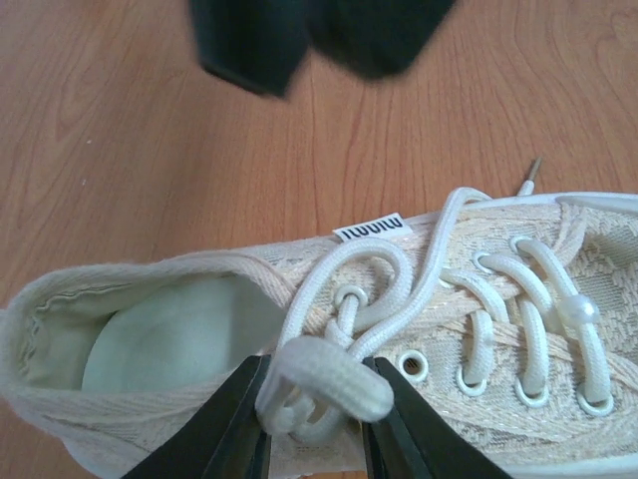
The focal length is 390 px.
> The small label: lateral and vertical shift needed to align the TCP?
2.2cm right and 2.4cm up, then it's aligned.
> How far should I advance the hand so its fingertips are level with the small label?
Approx. 4.1cm.
